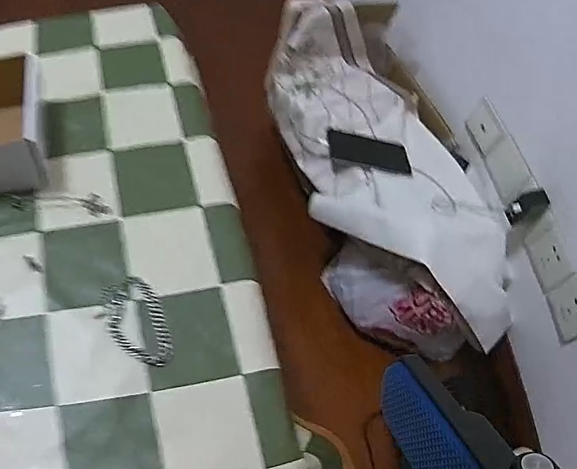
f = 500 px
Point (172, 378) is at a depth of 0.386 meters.
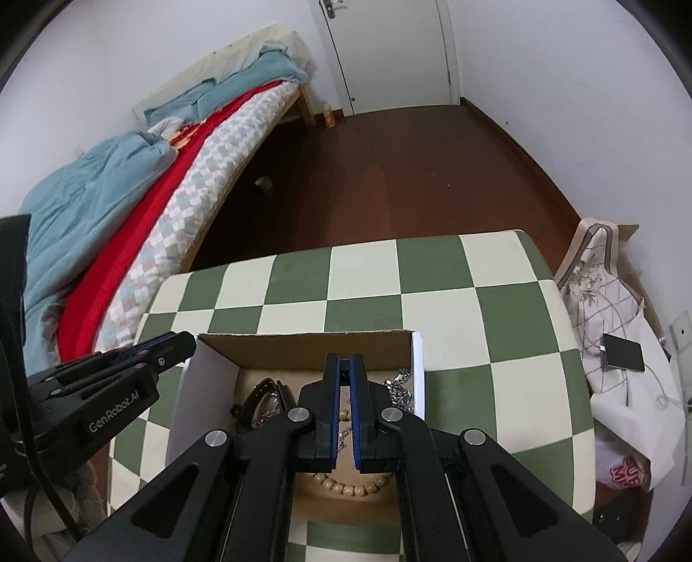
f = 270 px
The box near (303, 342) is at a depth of 0.190 meters.
